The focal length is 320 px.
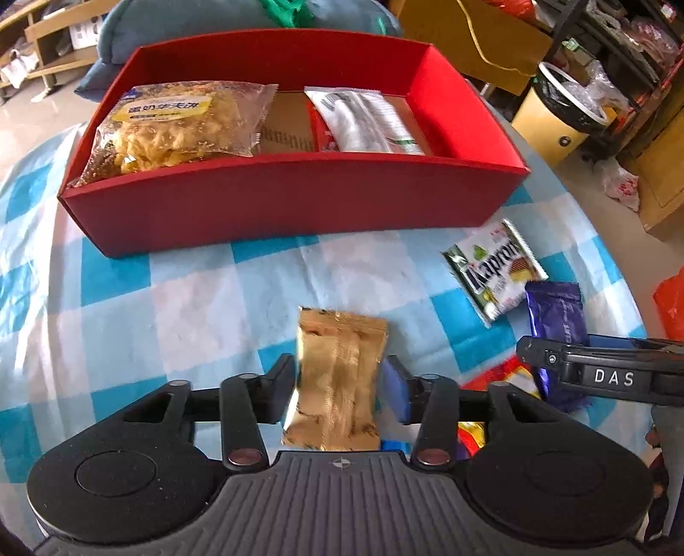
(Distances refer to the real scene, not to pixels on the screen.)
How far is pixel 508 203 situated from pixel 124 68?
13.87 inches

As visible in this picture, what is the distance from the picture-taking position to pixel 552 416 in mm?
69

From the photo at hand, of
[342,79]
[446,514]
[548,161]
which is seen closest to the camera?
[446,514]

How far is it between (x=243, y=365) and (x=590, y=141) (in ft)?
4.882

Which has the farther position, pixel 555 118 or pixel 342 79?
pixel 555 118

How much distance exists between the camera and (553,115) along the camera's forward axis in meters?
0.629

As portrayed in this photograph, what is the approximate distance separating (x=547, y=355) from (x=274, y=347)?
0.536 ft

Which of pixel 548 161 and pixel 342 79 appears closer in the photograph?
pixel 342 79

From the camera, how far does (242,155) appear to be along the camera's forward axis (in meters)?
0.144

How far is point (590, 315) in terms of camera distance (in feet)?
0.771

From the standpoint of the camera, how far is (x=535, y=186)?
0.922 feet

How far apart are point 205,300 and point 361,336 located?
0.310 feet

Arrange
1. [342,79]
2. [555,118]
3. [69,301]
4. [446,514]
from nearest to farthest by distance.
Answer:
[446,514], [69,301], [342,79], [555,118]

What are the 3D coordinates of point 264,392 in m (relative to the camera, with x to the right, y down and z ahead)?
(-0.026, 0.034, 0.100)

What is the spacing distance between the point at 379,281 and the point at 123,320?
165 millimetres

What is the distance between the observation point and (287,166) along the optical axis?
0.143m

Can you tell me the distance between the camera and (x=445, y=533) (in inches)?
1.55

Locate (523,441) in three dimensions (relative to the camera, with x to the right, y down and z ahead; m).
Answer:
(0.042, 0.035, 0.059)

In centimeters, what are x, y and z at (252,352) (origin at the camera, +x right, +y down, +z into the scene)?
(-5.0, 3.6, 17.2)

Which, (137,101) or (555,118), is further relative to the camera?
(555,118)

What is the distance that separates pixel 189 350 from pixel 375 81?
0.296 m

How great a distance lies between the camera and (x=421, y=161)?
15.6cm

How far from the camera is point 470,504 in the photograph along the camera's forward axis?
0.046 m
